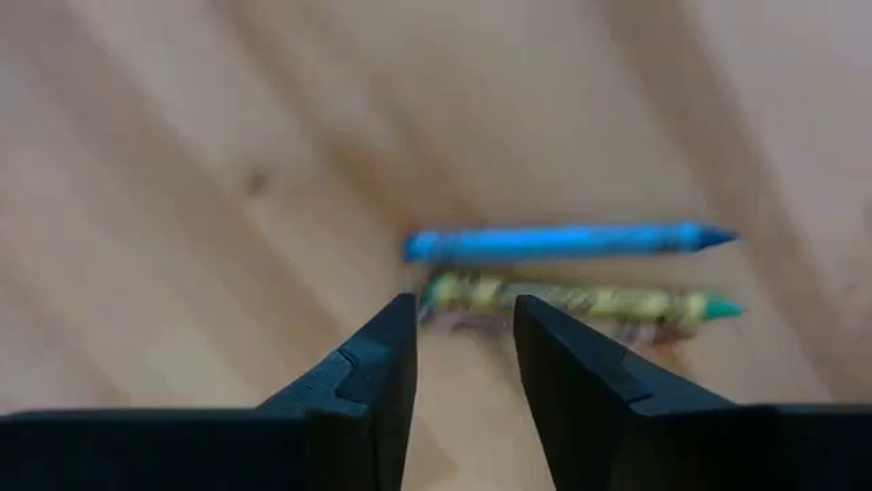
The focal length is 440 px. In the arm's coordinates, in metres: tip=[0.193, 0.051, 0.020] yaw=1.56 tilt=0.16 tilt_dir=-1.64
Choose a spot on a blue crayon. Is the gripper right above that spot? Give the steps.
Blue crayon: at (566, 242)
Where the gripper would land: (482, 275)
Offset right in the image ≈ 0.024 m
Offset up in the image ≈ 0.012 m
Image right, in the arm's axes = (cos(yaw), sin(yaw)) = (cos(1.56), sin(1.56)) = (0.011, 1.000)
Image up, in the arm's axes = (-sin(yaw), cos(yaw)) = (-1.000, 0.011)
Move = offset right · image right + offset up · image up = 0.024 · (0.011, 1.000) + 0.012 · (-1.000, 0.011) = (-0.012, 0.024) m
Target = tip + move = (0.193, 0.051) + (-0.012, 0.024) = (0.181, 0.075) m
Length of the move = √((-0.012)² + 0.024²) = 0.027 m
Lined up (within 0.02 m)? 0.027 ≥ 0.02, so no
